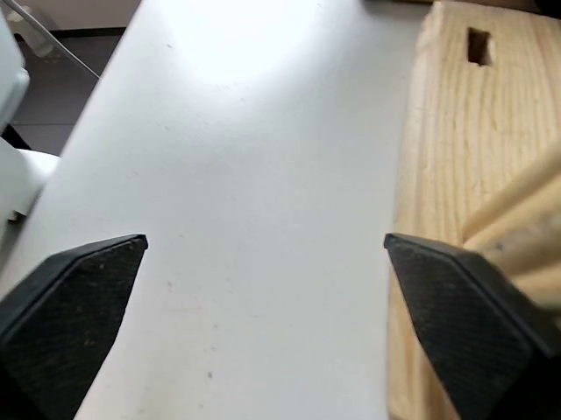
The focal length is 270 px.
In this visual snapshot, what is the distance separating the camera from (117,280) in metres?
0.08

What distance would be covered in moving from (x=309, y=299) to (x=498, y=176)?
0.357ft

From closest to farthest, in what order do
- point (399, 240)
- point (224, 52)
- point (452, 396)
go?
point (452, 396)
point (399, 240)
point (224, 52)

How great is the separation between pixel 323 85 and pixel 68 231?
187mm

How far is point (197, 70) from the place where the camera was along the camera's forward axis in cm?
20.6

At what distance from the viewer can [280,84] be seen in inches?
7.67

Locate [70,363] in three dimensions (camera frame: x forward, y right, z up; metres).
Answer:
(0.062, -0.048, -0.032)

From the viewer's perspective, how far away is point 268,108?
0.18m

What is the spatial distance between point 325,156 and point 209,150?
2.91 inches

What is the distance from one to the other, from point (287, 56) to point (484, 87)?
0.14 meters

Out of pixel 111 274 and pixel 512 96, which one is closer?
pixel 111 274

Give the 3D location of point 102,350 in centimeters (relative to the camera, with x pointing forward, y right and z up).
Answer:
(7.1, -4.6, -3.3)

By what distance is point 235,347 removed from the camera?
4.68 inches

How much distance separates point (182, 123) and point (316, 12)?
0.16 m

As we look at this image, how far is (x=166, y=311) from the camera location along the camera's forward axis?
12.6 centimetres

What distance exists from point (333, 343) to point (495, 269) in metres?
0.07

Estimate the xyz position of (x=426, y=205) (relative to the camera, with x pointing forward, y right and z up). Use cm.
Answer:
(12.6, 7.1, 0.9)

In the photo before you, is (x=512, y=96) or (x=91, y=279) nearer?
(x=91, y=279)

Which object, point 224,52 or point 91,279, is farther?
point 224,52

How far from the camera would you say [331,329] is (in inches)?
4.72

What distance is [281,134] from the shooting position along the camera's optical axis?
174 mm

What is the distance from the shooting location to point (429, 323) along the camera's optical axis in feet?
0.24

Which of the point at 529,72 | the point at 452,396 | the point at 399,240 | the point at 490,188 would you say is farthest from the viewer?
the point at 529,72
